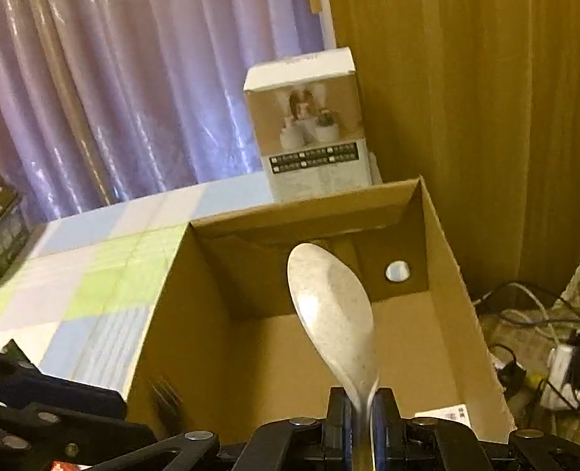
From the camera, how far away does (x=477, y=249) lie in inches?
33.87

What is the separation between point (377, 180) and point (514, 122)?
0.282m

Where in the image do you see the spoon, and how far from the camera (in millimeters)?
(335, 317), 141 millimeters

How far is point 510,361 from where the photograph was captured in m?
0.645

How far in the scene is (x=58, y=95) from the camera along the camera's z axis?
1477 mm

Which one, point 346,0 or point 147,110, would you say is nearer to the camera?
point 346,0

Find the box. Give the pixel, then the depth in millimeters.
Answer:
[445, 252], 330 millimeters

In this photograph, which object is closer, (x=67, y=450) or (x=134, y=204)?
(x=67, y=450)

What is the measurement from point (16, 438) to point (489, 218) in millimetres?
843

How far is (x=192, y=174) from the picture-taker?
1749mm

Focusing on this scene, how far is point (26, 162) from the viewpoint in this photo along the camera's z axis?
5.302 ft

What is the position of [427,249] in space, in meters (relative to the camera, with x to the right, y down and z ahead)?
(0.122, 0.012, 0.414)

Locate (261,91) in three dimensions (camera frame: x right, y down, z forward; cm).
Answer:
(-3.6, -16.8, 54.3)

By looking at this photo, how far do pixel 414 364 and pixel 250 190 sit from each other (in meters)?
0.414

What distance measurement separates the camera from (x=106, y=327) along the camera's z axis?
0.545 m

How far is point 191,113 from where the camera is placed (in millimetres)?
1616

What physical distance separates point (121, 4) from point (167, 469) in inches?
63.56

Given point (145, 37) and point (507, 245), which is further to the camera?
point (145, 37)

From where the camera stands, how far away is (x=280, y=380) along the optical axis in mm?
419
